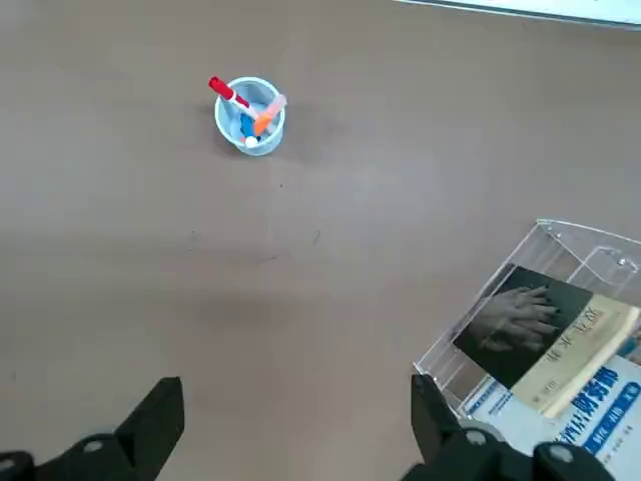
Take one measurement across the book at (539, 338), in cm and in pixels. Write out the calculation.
Actual size ~ 16.0 cm
Opposite edges: (504, 385), (578, 288)
Size in pixels = sqrt((578 - 504)**2 + (385 - 288)**2) = 122 px
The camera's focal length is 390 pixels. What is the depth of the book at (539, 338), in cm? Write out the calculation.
Distance from the camera = focal length * actual size / size in pixels = 390 * 16.0 / 122 = 51.1 cm
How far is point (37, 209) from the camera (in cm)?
58.8
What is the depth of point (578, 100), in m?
0.618
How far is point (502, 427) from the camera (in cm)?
49.4
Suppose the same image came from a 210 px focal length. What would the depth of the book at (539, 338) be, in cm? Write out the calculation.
Distance from the camera = focal length * actual size / size in pixels = 210 * 16.0 / 122 = 27.5 cm
